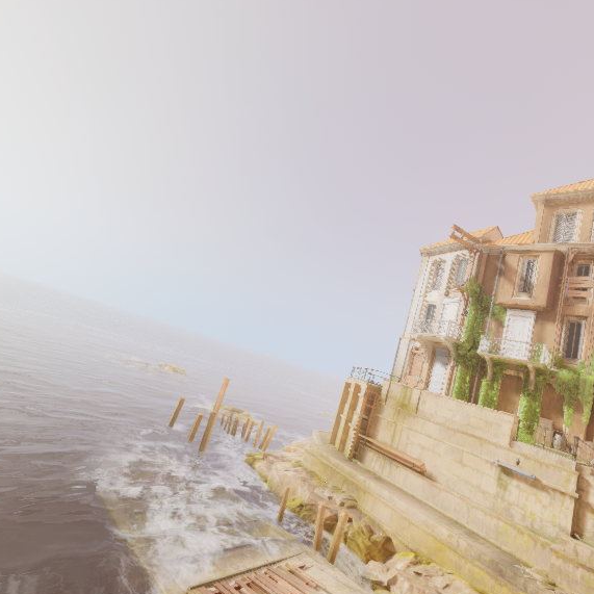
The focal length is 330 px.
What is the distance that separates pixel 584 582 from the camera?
12.0 metres

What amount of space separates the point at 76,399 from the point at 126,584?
2331 centimetres

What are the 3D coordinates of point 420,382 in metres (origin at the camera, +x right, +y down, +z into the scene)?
(9.72, 6.68, 25.96)

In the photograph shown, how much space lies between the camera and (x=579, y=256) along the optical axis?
21.1 m

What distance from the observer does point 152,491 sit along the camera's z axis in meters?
16.7

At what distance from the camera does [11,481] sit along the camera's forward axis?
15.4 metres

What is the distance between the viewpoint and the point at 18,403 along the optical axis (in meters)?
24.9

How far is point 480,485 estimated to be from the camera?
52.9 ft

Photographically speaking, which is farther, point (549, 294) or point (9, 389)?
point (9, 389)

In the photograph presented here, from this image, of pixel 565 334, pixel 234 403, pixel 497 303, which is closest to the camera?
pixel 565 334

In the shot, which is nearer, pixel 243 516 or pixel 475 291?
pixel 243 516

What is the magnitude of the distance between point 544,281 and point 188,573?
24.6 metres

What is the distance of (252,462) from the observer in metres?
23.4

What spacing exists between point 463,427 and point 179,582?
14.6 metres

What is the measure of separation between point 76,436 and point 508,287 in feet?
101

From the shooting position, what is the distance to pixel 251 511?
57.3ft

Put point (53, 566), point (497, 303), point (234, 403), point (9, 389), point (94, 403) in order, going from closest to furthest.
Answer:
1. point (53, 566)
2. point (497, 303)
3. point (9, 389)
4. point (94, 403)
5. point (234, 403)

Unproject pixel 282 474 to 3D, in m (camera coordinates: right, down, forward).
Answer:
(-0.89, 11.29, 21.29)

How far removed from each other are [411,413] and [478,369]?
6.20m

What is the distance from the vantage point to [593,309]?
769 inches

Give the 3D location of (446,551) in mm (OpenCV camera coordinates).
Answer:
(6497, 11022, 14425)

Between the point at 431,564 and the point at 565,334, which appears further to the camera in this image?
the point at 565,334

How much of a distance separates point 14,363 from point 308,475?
1327 inches
